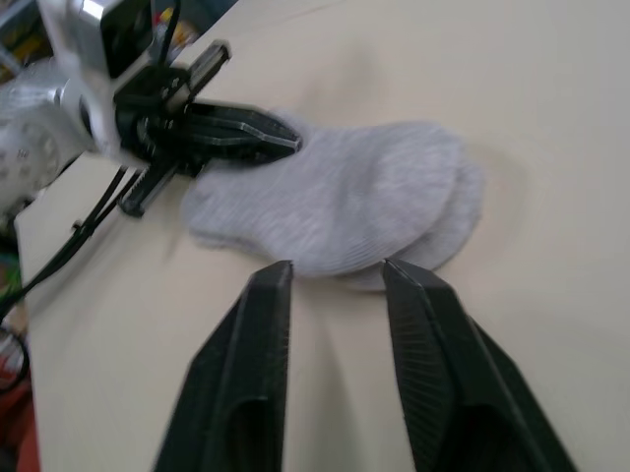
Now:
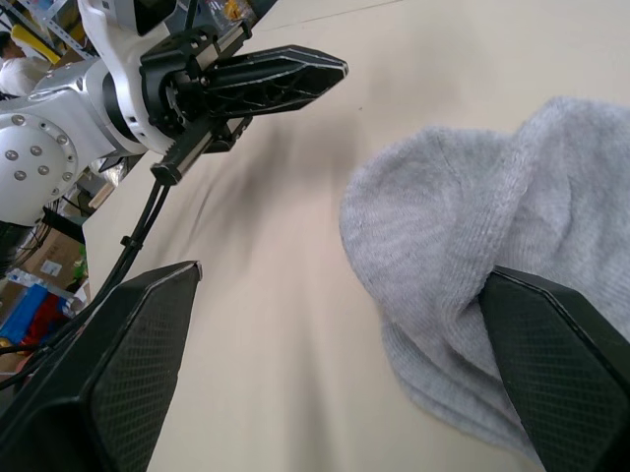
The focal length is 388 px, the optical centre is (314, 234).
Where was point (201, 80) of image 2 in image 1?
moved
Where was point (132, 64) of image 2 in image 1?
moved
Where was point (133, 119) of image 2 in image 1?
moved
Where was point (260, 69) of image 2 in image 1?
moved
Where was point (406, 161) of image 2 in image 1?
moved
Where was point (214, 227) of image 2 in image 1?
hidden
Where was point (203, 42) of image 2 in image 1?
moved
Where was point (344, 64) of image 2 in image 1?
moved
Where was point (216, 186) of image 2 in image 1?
hidden
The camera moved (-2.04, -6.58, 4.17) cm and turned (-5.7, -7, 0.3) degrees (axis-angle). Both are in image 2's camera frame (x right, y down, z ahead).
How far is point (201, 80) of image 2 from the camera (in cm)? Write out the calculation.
In image 1: it moved, so can't triangulate
Depth by eye ≈ 19.9 cm
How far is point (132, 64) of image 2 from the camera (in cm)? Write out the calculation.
In image 1: it moved, so can't triangulate
Depth by eye ≈ 20.1 cm
